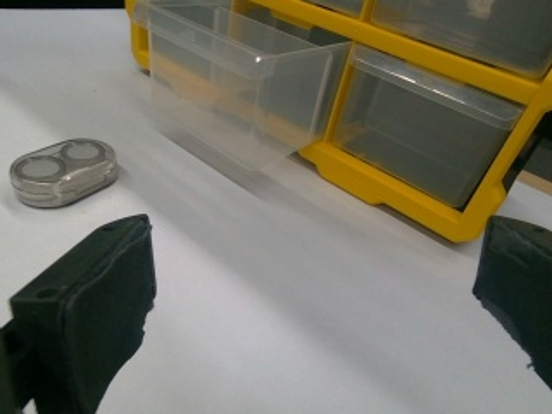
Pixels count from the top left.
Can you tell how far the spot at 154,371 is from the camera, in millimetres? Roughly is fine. 160 millimeters.
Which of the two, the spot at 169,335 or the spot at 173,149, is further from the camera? The spot at 173,149.
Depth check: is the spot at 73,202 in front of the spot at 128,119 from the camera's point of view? Yes.
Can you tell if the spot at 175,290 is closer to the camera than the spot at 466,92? Yes.
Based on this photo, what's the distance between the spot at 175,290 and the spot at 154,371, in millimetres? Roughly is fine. 44 millimeters.
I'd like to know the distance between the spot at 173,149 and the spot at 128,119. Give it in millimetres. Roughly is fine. 60 millimeters.
